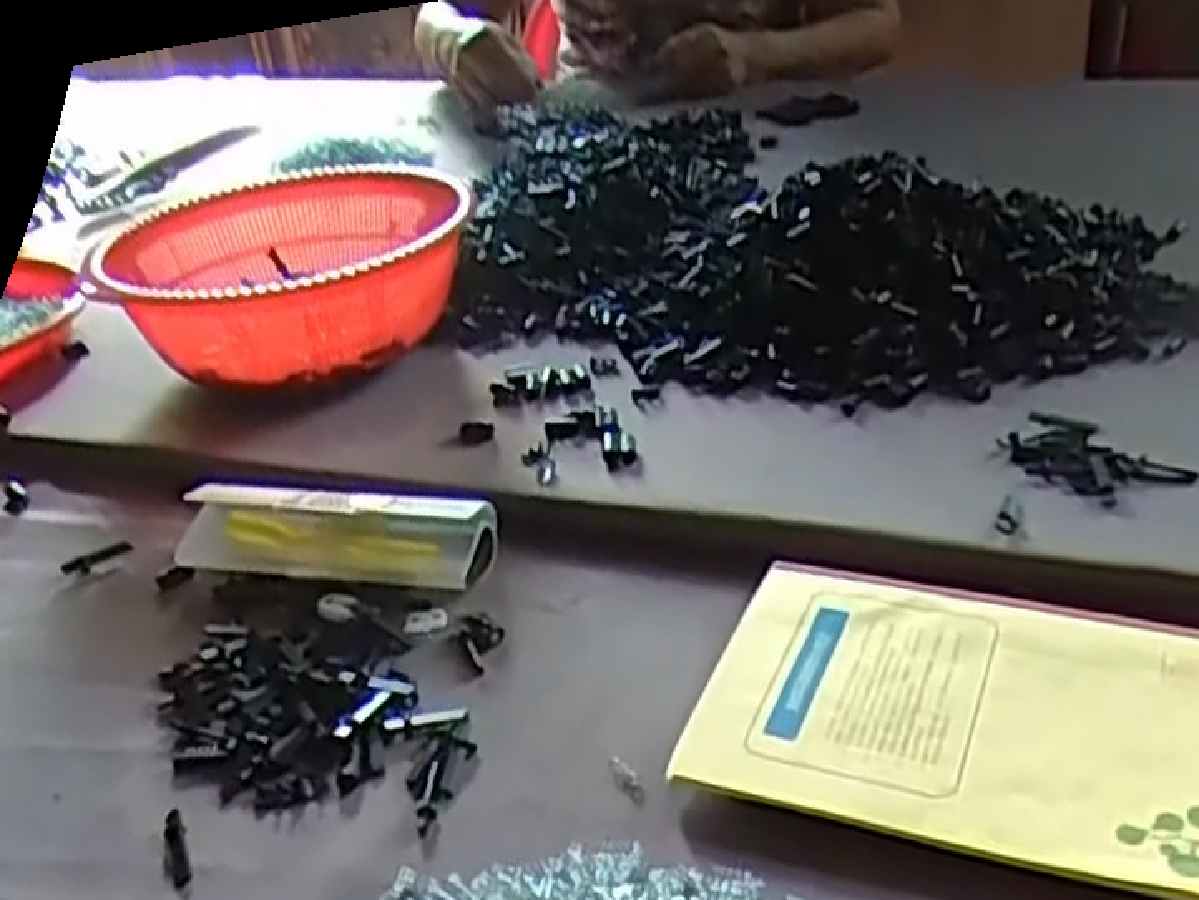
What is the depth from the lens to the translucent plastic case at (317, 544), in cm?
59.8
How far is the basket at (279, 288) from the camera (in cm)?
78.7
